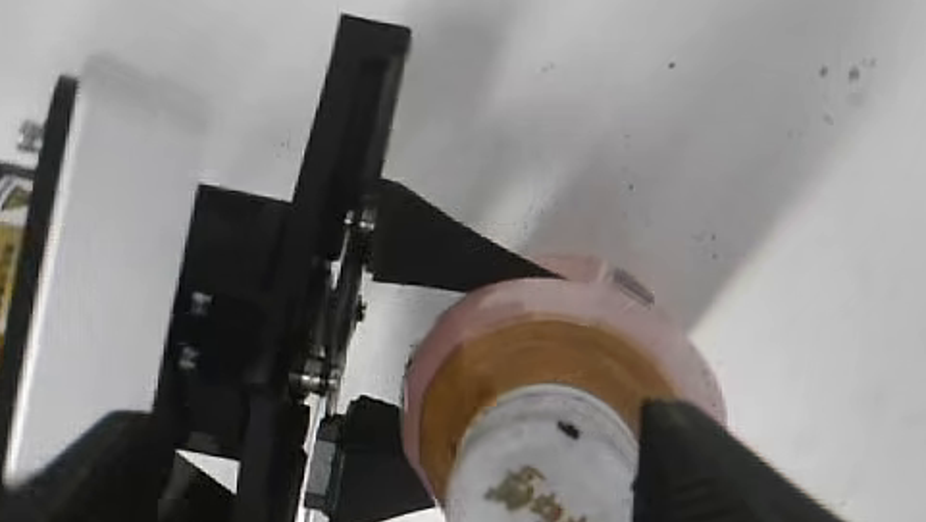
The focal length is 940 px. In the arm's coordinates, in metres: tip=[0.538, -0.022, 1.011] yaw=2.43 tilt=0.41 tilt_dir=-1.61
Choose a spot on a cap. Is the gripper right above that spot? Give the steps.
Cap: pixel (543, 505)
Where the gripper would land: (467, 391)
Gap right in the picture ≈ 0.017 m
Gap up in the picture ≈ -0.008 m
Picture right, in the arm's axes = (cos(yaw), sin(yaw)) = (cos(2.43), sin(2.43)) = (-0.757, 0.653)
Picture up, in the arm's axes = (-sin(yaw), cos(yaw)) = (-0.653, -0.757)
Move = gap right * picture right + gap up * picture up = 0.017 * (-0.757, 0.653) + (-0.008) * (-0.653, -0.757) = (-0.008, 0.017) m
New position = tip + move = (0.538, -0.022) + (-0.008, 0.017) = (0.530, -0.005) m
Length of the move = sqrt((-0.008)^2 + 0.017^2) = 0.019 m
Lined up (within 0.02 m)? 0.019 < 0.02, so yes
